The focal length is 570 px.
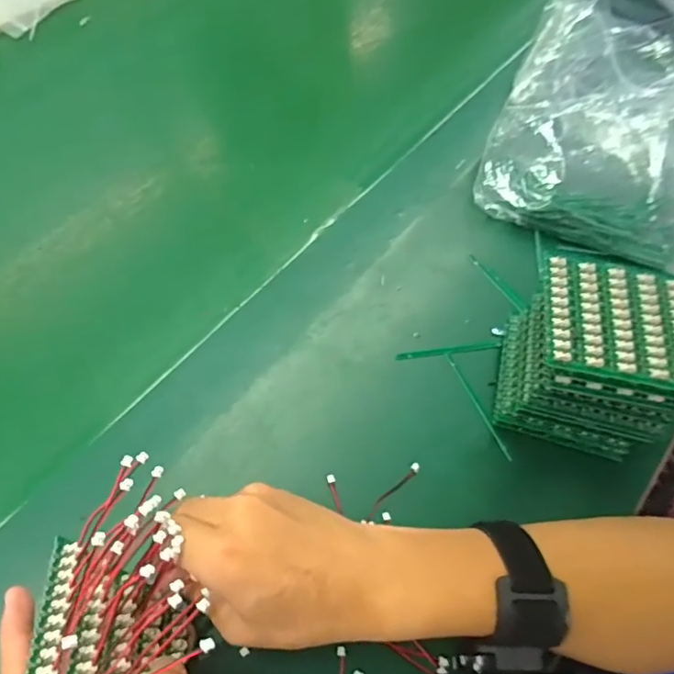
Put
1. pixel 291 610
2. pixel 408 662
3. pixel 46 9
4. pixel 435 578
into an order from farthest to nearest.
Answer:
1. pixel 46 9
2. pixel 408 662
3. pixel 435 578
4. pixel 291 610

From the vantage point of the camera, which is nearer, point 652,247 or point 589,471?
point 589,471

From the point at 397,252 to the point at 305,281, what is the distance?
0.249 feet

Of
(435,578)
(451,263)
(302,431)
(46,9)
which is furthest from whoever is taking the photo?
(46,9)

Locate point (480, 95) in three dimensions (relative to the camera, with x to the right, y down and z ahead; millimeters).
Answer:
(127, -212, 568)

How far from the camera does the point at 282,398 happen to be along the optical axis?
14.62 inches

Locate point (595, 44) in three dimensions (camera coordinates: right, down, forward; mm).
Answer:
(221, -247, 557)

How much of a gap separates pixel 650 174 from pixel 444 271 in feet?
0.702

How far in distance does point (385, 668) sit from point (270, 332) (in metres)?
0.231

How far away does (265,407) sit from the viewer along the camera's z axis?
0.368m

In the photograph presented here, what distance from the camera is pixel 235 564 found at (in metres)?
0.230

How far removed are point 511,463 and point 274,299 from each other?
0.205 metres

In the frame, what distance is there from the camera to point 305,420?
365 mm

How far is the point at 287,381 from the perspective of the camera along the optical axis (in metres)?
0.380

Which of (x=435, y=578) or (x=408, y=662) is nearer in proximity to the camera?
(x=435, y=578)

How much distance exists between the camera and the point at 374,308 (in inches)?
17.03

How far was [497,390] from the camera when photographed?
0.394 metres

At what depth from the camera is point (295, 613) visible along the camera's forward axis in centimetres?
23.7

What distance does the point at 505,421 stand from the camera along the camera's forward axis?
0.385 meters

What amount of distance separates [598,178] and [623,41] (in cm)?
13.2

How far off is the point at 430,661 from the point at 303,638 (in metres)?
0.097

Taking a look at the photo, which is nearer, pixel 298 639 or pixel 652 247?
pixel 298 639

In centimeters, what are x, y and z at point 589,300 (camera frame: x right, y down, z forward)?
(14.4, -1.7, 34.7)
